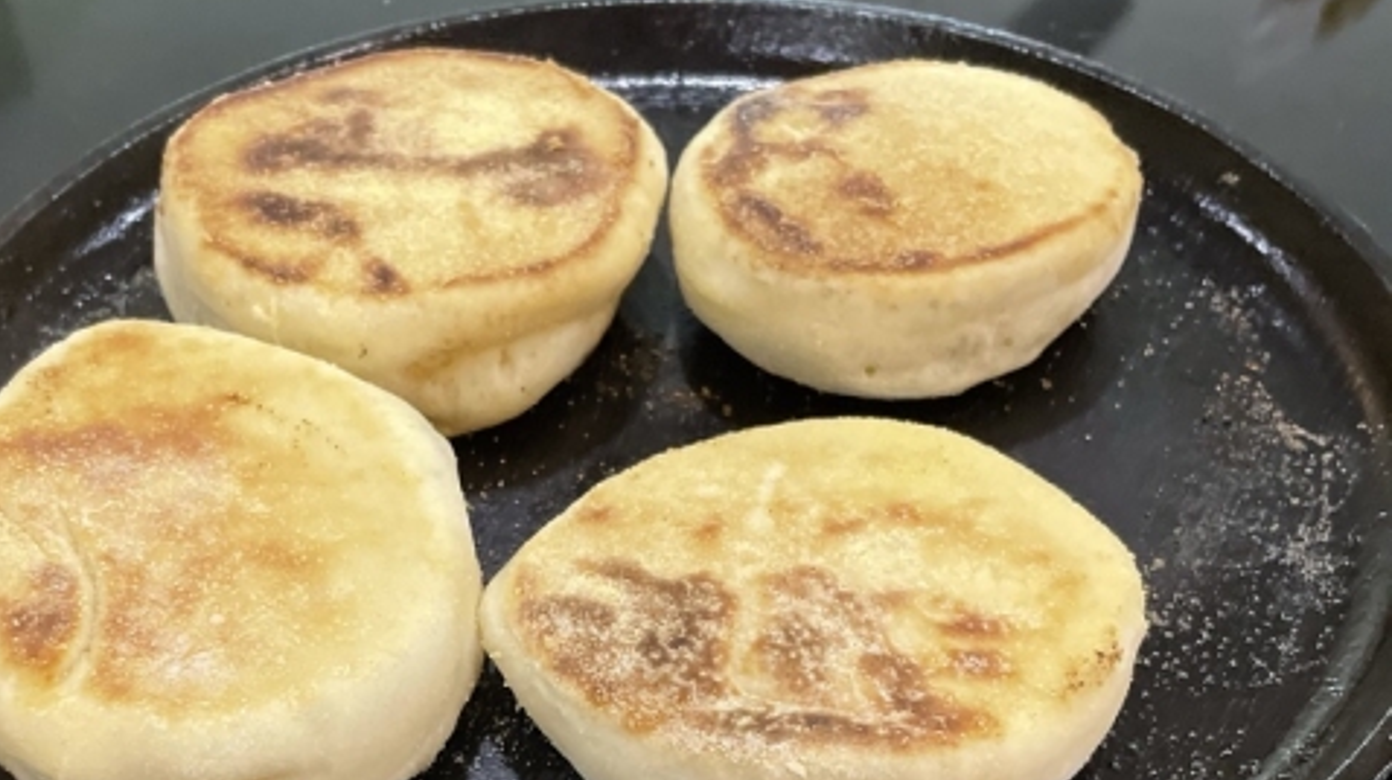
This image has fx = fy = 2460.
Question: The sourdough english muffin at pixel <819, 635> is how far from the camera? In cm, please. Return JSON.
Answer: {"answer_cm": 38.7}

